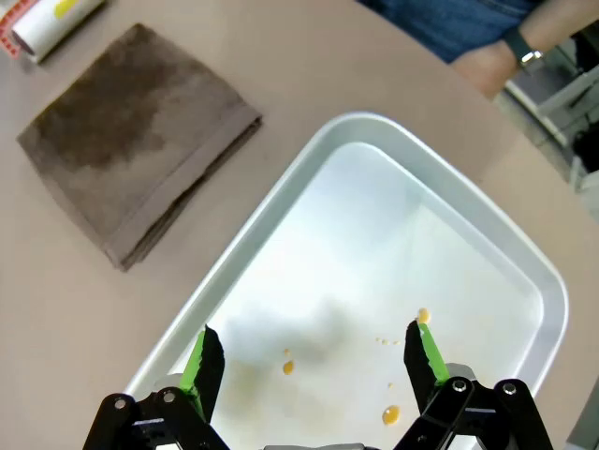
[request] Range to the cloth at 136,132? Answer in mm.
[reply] 244 mm
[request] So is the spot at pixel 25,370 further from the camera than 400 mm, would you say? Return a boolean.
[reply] false
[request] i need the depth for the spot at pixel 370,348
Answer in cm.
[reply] 24.8 cm
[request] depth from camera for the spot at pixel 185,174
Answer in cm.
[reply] 23.9 cm
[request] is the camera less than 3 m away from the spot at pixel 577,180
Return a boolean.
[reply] true
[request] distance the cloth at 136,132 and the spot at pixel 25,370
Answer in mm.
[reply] 226 mm
